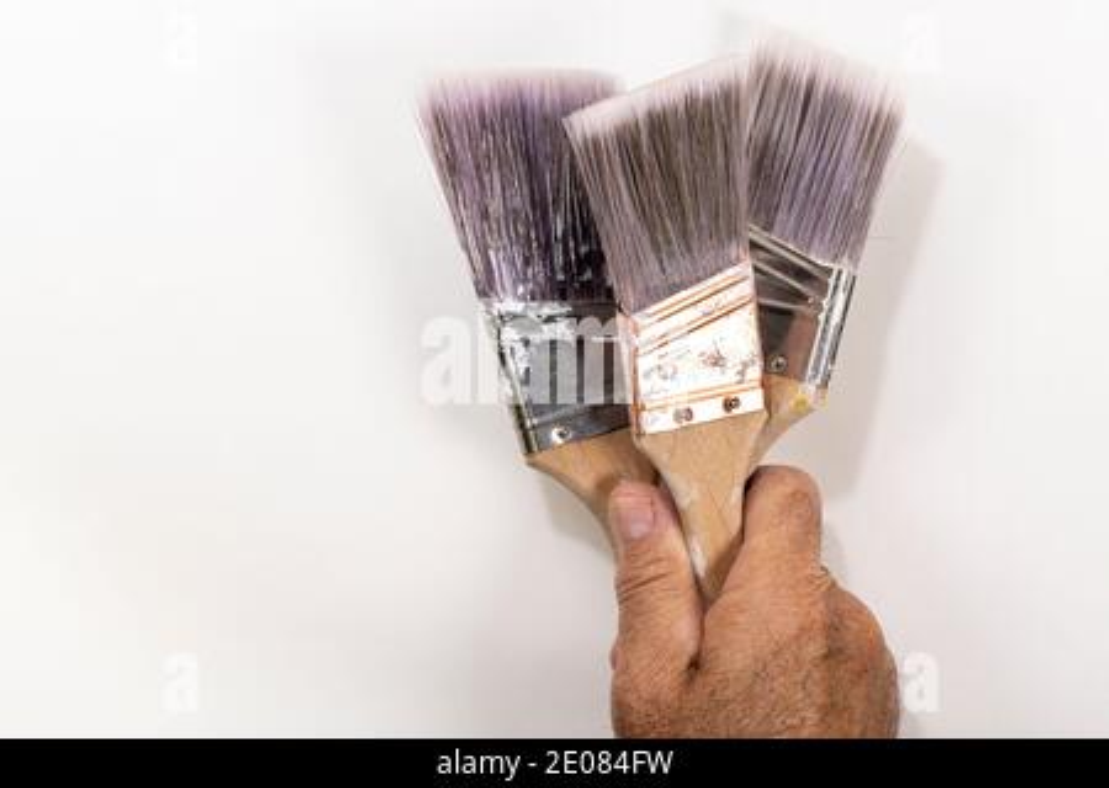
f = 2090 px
### For the log: distance between the wooden brush handle near (708, 486) and the paintbrush near (681, 286)?
76 millimetres

### What's the z-distance of the paint-stained ferrule near (696, 355) from the camera?
758 millimetres

### Determine the distance from the paint-stained ferrule near (696, 355) to the spot at (656, 380).
17 millimetres

### distance from the spot at (890, 35) to the spot at (913, 57)?
13 millimetres

